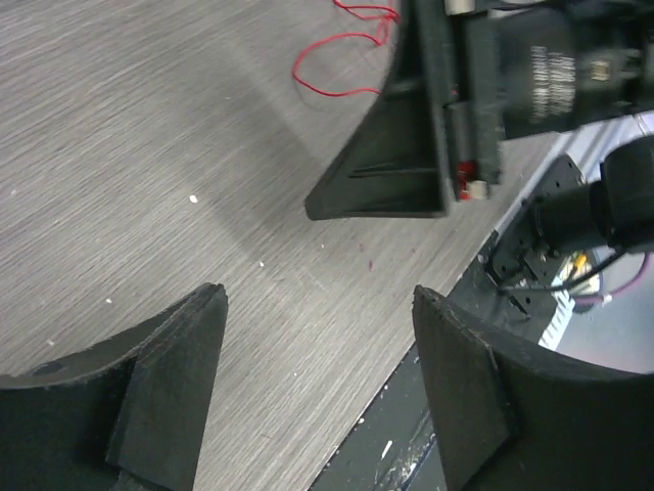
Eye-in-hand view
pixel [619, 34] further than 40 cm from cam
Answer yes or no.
No.
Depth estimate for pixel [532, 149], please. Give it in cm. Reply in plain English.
The distance between the lens and pixel [532, 149] is 44.3 cm.
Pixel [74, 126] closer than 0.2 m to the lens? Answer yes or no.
No.
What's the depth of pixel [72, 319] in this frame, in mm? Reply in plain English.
The distance between the lens and pixel [72, 319] is 219 mm.
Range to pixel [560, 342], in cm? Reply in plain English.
From where the picture was taken, pixel [560, 342] is about 39.7 cm away.
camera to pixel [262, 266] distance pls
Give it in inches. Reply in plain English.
Pixel [262, 266] is at a depth of 10.8 in.
